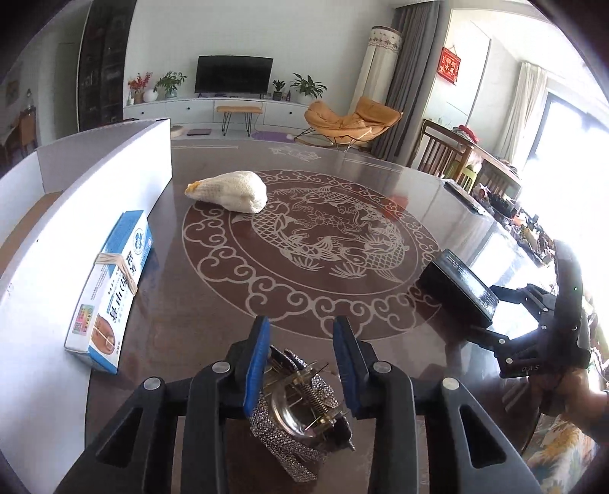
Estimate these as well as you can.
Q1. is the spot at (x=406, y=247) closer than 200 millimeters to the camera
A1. no

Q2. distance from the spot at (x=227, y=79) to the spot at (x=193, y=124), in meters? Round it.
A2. 0.67 meters

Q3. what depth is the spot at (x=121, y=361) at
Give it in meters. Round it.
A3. 0.12 meters

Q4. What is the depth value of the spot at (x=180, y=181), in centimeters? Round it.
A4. 31 centimeters

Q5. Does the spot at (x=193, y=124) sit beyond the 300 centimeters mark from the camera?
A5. no

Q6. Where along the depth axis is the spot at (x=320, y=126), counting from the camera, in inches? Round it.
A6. 69 inches

